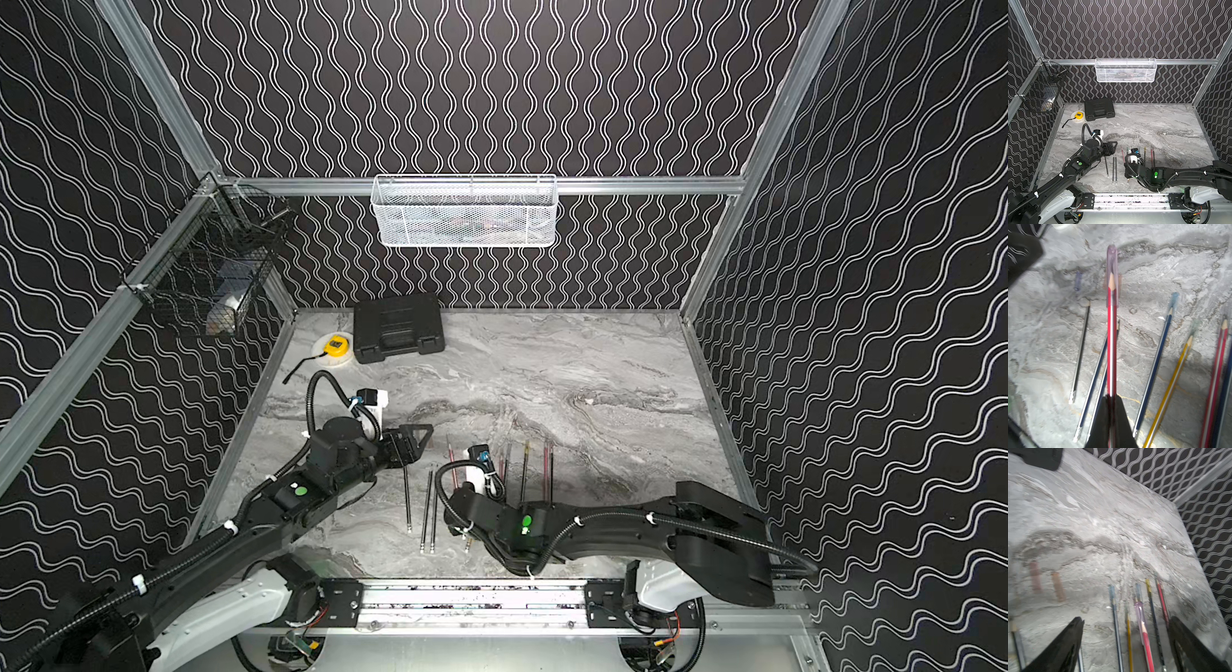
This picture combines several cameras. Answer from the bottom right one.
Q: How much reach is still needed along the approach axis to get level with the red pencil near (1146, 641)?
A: In the pointing direction, the distance still to close between the jaws and the red pencil near (1146, 641) is 9.9 centimeters.
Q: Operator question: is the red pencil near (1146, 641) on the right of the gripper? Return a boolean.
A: True
